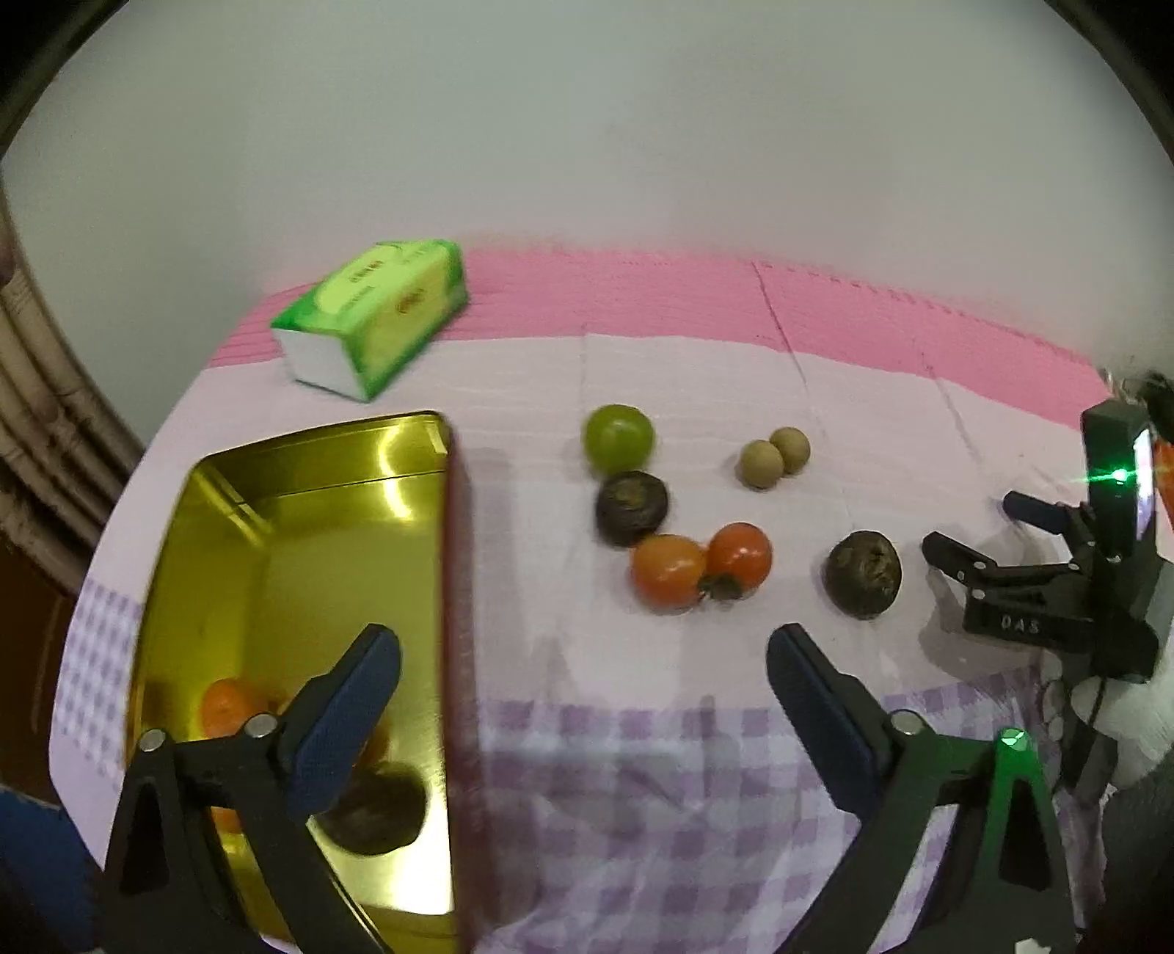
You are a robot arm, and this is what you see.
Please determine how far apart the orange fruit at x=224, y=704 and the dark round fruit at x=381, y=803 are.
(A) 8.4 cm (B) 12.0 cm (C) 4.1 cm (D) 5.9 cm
(A) 8.4 cm
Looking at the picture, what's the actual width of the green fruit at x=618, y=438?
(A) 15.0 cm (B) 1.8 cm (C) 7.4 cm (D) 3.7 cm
(D) 3.7 cm
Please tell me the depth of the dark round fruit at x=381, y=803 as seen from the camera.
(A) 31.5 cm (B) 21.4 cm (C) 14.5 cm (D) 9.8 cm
(C) 14.5 cm
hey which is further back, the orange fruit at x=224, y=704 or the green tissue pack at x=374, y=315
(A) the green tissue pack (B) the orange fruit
(A) the green tissue pack
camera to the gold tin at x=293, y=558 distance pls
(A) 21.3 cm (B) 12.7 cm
(A) 21.3 cm
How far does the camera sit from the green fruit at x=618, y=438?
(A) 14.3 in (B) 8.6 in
(B) 8.6 in
